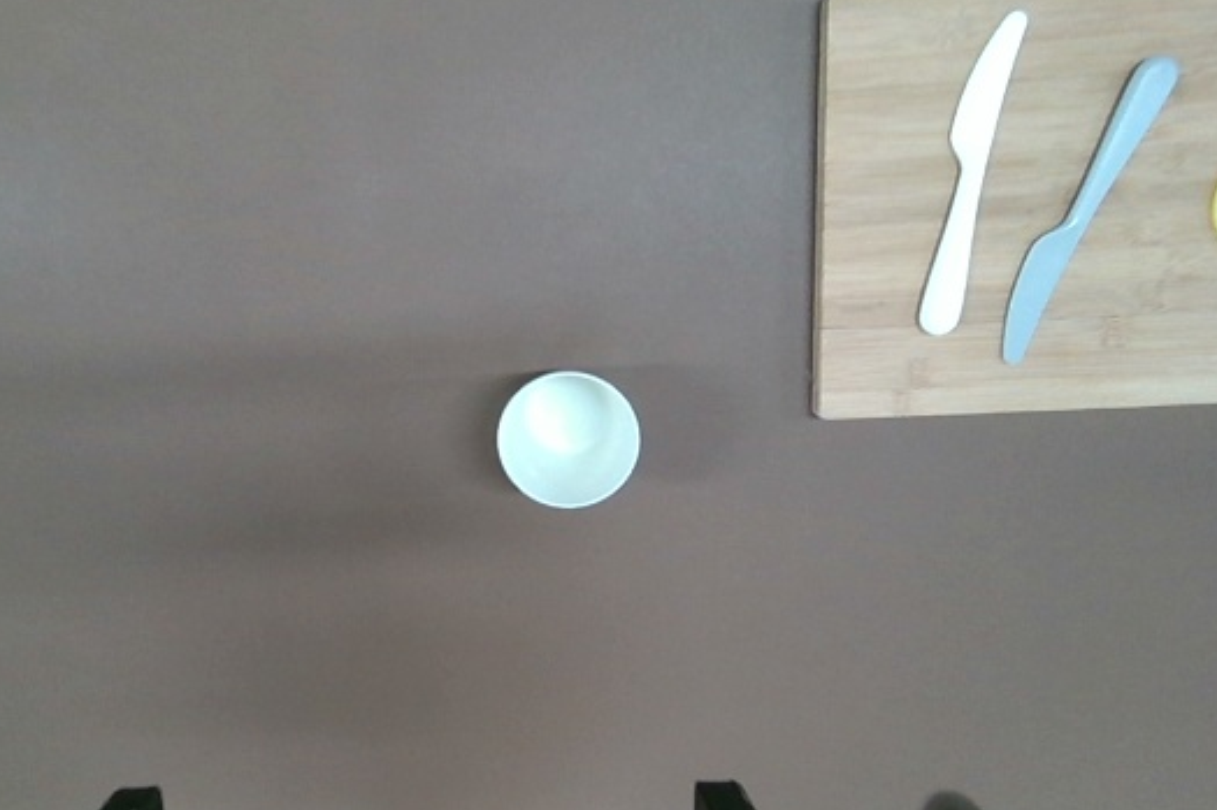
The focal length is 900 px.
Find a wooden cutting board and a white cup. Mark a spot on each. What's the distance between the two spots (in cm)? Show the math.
Wooden cutting board: pixel (1129, 333), depth ≈ 51.7 cm
White cup: pixel (567, 430), depth ≈ 54.4 cm
Offset across the image ≈ 33.0 cm
Depth offset = 54.4 - 51.7 = 2.7 cm
Distance = √(offset across the image² + depth offset²) = √(33.0² + 2.7²) = 33.1 cm
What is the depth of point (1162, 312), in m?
0.513
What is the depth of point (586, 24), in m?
0.512
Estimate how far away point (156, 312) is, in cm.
57.2
